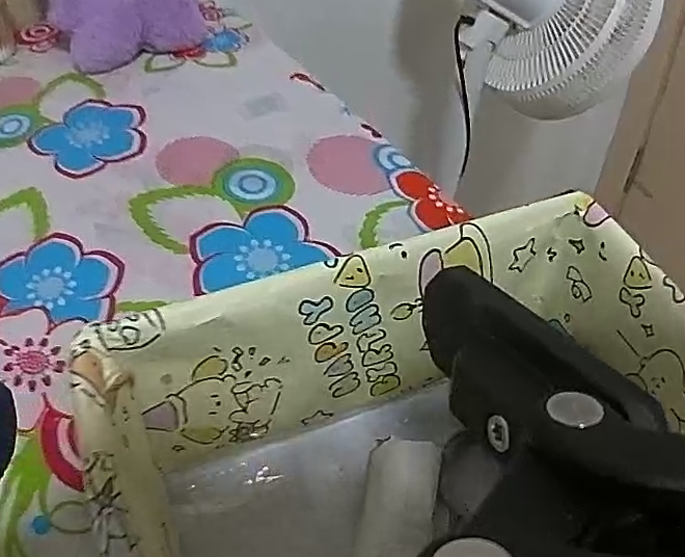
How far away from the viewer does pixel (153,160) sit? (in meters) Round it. around 0.39 m
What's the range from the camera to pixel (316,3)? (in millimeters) around 717 mm
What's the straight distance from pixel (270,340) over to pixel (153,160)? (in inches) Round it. around 9 in
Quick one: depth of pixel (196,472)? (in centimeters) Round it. around 23 cm
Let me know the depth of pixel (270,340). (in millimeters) around 202 mm
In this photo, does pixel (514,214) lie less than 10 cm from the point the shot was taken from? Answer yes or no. no
